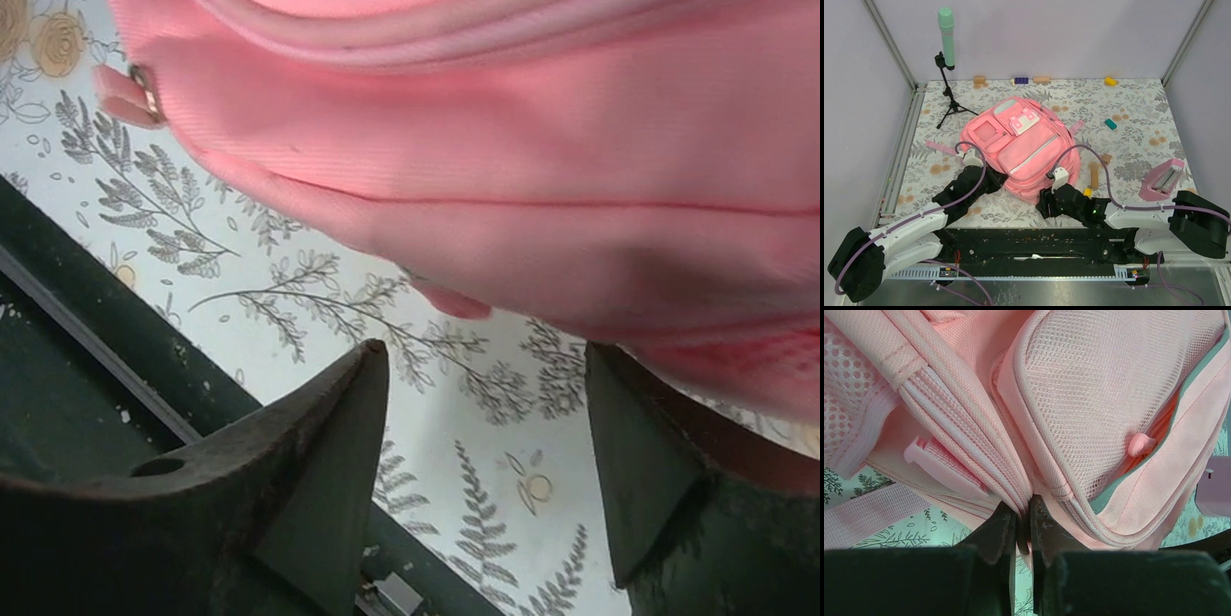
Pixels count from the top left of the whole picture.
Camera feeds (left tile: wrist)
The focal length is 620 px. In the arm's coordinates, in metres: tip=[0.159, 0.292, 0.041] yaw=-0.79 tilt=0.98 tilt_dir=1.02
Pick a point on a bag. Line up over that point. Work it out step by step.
Bag: pixel (620, 141)
Spot straight below the gripper: (528, 347)
Gap right in the picture ≈ 0.040 m
Gap up in the picture ≈ 0.035 m
Picture right, in the arm's axes = (cos(yaw), sin(yaw)) = (cos(-0.79), sin(-0.79)) = (0.704, -0.710)
Picture up, in the arm's axes = (-sin(yaw), cos(yaw)) = (0.710, 0.704)
Move = gap right · picture right + gap up · picture up = 0.040 · (0.704, -0.710) + 0.035 · (0.710, 0.704) = (0.053, -0.004) m
Goal = tip + move = (0.159, 0.292) + (0.053, -0.004) = (0.212, 0.288) m
Distance to move = √(0.053² + (-0.004)²) = 0.053 m
Lined up already (within 0.02 m)? 0.053 ≥ 0.02, so no
